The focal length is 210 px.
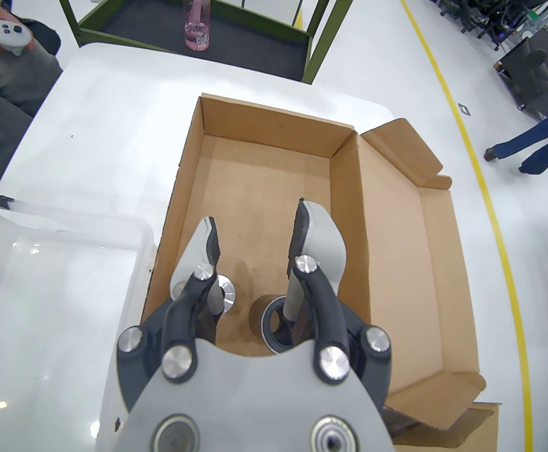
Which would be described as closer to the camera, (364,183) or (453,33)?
(364,183)

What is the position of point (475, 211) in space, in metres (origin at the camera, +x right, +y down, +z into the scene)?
(1.348, -0.096, 1.370)

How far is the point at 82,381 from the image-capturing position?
195 mm

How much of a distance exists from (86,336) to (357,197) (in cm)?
34.6

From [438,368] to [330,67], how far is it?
5.959 feet

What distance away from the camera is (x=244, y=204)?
0.941 feet

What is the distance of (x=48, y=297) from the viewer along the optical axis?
0.681 ft

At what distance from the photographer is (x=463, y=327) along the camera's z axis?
32.7 centimetres

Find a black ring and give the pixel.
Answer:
(272, 324)

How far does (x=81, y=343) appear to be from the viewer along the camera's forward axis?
20.4 cm

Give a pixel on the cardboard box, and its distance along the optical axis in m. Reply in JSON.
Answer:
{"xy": [272, 123], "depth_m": 0.281}

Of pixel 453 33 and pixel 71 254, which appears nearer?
pixel 71 254

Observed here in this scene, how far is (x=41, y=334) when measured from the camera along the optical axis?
7.74 inches

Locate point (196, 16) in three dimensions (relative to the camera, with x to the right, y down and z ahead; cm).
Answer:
(-22.0, -59.2, 53.1)

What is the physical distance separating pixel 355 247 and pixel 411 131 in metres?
0.187

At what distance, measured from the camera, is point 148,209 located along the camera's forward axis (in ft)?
0.853

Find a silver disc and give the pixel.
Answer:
(226, 293)

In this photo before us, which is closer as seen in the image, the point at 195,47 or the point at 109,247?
the point at 109,247

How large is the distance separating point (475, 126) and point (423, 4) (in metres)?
2.244

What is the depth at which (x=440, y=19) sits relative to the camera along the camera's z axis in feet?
8.031
